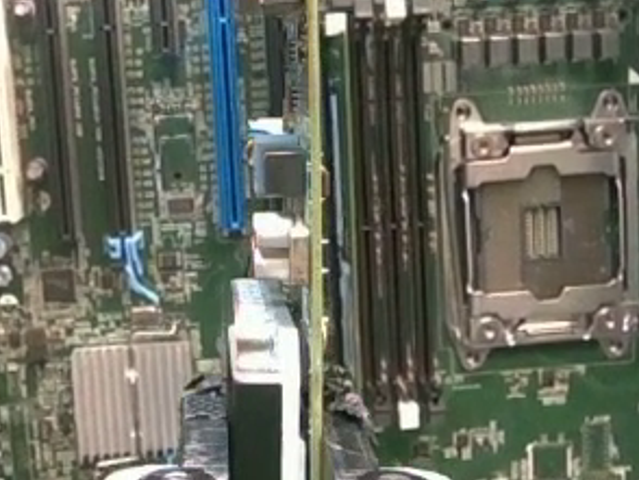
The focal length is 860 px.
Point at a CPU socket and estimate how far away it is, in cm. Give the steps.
Position in the image: (537, 242)
Endpoints: (533, 122), (546, 343)
Size in the image = sqrt((546 - 533)^2 + (343 - 122)^2) = 221 px
True size: about 8.4 cm
Distance from the camera = focal length * true size / size in the image = 860 * 8.4 / 221 = 32.7 cm
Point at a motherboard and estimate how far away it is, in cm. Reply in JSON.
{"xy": [542, 35], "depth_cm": 31.3}
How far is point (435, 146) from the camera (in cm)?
31.8
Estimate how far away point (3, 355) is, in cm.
32.1
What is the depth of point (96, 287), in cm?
31.9
